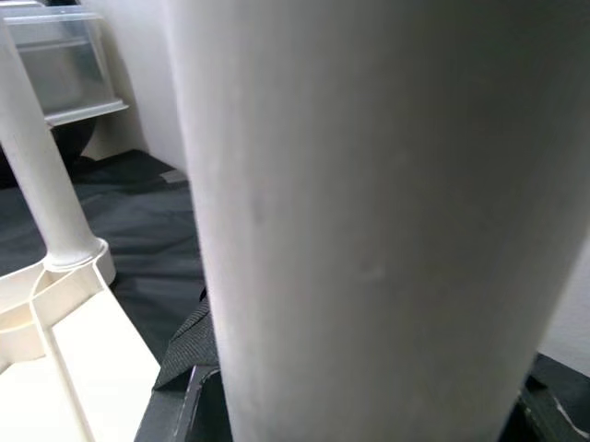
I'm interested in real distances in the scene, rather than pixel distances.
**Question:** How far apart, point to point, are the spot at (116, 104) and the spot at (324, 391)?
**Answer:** around 29.1 inches

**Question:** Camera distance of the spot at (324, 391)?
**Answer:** around 2.3 inches

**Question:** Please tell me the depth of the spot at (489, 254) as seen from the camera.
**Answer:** around 1.9 inches

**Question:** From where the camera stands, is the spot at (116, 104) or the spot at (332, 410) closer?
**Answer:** the spot at (332, 410)

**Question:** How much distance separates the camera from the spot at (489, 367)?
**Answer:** around 2.3 inches

